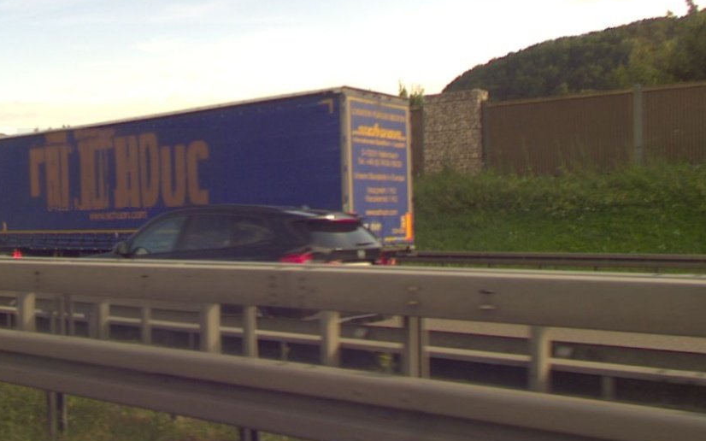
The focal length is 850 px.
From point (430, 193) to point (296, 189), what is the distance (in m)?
3.03

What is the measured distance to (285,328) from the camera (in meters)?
6.00

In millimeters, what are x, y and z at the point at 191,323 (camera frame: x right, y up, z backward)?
(-1290, -794, -6656)

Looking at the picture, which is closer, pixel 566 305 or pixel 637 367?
pixel 566 305

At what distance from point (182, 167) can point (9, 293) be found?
46.8 feet

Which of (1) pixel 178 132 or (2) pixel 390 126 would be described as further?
(1) pixel 178 132

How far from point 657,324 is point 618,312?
0.45 feet

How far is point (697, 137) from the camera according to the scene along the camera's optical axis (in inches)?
1074

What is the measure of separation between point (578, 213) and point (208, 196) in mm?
12121

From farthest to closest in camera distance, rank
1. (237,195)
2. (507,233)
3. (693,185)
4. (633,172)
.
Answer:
(633,172), (693,185), (237,195), (507,233)

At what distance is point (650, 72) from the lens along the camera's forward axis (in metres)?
29.1

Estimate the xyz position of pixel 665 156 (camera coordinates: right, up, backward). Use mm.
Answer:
(9387, 1901, -27765)

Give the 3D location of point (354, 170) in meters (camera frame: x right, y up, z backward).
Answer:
(-0.02, 0.94, -16.76)

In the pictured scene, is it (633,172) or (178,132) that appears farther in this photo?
(633,172)

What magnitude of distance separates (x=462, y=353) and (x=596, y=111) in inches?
978

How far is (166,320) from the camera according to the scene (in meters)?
6.02

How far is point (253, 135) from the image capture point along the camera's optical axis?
18.1 metres

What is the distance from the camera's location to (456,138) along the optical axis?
1678 centimetres

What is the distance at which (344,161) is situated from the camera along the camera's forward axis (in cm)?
1688

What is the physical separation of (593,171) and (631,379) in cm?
2451

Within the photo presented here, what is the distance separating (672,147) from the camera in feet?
90.7

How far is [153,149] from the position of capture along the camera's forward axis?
1987 centimetres

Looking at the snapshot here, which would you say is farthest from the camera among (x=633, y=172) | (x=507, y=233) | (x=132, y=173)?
(x=633, y=172)
